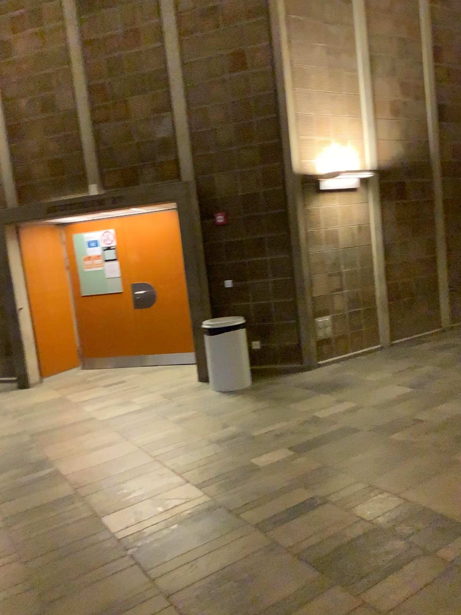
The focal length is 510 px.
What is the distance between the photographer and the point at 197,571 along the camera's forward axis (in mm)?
2361

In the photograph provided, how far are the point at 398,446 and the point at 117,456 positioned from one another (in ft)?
6.65

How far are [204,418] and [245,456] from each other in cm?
101

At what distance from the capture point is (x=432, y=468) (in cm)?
306

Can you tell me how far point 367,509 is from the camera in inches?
106

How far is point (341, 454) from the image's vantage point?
3416 millimetres

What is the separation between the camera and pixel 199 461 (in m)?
3.58

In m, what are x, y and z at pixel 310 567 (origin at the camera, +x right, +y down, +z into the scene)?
(0.36, 1.20, 2.30)

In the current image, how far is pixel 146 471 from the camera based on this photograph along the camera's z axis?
139 inches

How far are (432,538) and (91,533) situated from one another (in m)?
1.76

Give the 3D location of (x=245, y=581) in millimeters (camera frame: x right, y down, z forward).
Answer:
(68, 1238, 2252)

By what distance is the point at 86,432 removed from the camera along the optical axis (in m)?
4.46

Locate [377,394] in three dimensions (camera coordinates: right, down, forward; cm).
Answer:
(132, 83, 457)

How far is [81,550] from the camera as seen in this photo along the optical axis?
264 centimetres

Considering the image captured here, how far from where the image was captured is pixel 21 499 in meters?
3.31
